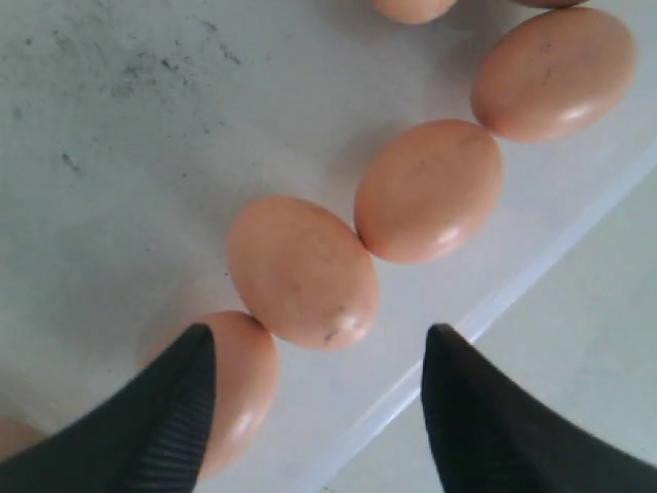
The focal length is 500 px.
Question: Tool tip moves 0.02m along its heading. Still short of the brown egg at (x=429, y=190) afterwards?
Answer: yes

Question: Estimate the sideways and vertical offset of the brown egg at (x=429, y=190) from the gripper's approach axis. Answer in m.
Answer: 0.033m to the right, then 0.026m up

